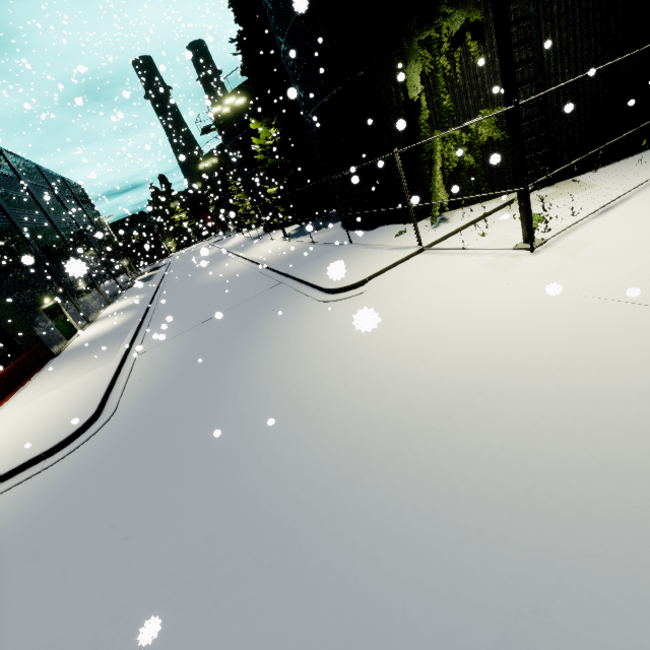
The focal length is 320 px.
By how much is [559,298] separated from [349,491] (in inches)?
196

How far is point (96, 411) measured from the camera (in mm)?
8852

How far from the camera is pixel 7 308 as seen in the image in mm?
17359

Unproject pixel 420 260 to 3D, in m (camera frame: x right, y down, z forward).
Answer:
(2.92, -1.96, 9.88)

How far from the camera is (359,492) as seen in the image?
395 cm

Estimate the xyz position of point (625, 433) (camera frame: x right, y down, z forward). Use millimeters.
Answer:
(3115, 1123, 3373)

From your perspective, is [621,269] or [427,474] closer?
[427,474]

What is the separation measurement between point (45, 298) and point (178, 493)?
23525 millimetres

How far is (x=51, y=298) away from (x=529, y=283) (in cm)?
2785

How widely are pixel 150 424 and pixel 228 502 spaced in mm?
3978

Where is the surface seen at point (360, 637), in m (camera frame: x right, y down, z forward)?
(0.30, 2.64, 2.75)

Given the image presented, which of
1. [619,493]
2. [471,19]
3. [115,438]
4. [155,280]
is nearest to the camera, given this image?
[619,493]

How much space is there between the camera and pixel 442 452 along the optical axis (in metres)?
3.99

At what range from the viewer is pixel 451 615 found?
2646 mm

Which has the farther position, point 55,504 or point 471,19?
point 471,19

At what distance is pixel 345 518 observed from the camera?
3.72 m

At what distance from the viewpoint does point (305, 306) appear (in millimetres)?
10586

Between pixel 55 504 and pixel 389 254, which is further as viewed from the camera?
pixel 389 254

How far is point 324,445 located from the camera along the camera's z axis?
15.9 ft

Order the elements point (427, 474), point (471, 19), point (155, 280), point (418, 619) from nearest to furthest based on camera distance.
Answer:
1. point (418, 619)
2. point (427, 474)
3. point (471, 19)
4. point (155, 280)

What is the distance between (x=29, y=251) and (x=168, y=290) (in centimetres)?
916

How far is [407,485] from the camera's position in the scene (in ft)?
12.4

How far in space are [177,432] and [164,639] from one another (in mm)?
3844
